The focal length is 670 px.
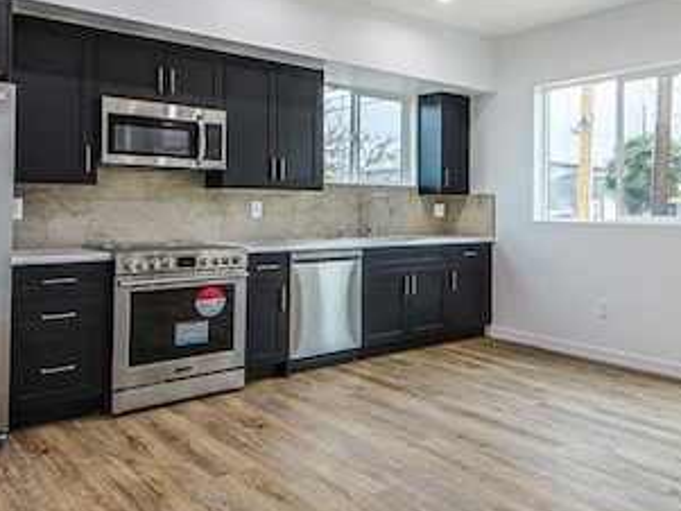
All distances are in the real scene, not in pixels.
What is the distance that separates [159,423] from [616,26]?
13.6ft

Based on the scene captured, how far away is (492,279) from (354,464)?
3180mm

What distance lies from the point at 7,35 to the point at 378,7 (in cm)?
261

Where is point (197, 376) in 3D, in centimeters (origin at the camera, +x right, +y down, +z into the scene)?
(-84, 72, 445)

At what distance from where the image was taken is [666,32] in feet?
14.6

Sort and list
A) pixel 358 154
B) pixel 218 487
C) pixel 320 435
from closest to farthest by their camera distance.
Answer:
pixel 218 487 → pixel 320 435 → pixel 358 154

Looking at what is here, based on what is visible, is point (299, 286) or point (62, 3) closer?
point (62, 3)

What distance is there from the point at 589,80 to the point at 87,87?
11.9ft

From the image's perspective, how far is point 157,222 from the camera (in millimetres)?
4938

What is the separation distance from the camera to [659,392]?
4.21m

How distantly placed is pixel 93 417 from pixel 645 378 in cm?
350

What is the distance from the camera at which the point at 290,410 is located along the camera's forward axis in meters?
4.13

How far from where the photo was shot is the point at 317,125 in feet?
17.1

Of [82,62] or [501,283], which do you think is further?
[501,283]

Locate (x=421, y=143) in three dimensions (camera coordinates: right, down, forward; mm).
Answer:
(782, -1064, 6226)

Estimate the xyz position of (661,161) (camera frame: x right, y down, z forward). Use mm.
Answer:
(2404, -697, 4702)

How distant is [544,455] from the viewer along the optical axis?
10.7ft

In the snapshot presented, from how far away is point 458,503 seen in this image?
2.81 meters

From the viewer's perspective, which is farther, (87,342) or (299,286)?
(299,286)

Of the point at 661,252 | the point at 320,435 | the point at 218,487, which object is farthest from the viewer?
the point at 661,252

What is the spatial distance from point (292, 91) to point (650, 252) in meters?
2.89

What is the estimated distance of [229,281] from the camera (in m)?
4.54

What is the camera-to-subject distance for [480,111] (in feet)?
19.8
